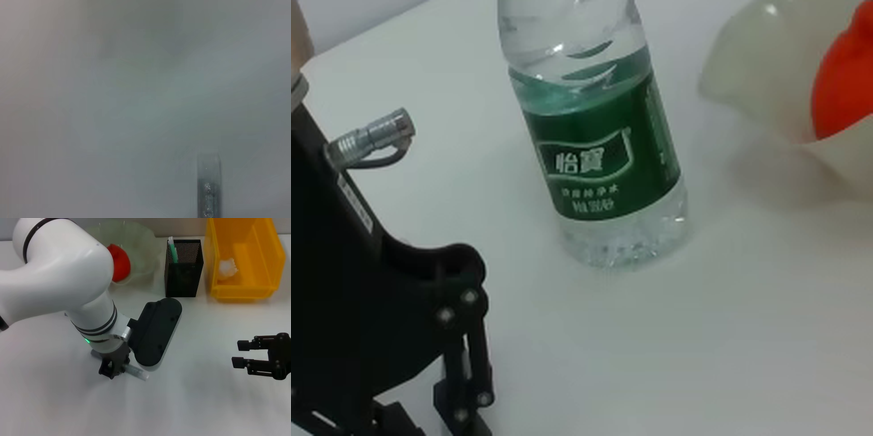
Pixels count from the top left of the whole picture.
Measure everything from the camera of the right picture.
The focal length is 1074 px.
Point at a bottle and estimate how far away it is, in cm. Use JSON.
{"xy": [590, 91], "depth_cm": 43.8}
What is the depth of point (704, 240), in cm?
48.0
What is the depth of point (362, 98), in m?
0.79
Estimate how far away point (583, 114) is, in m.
0.44
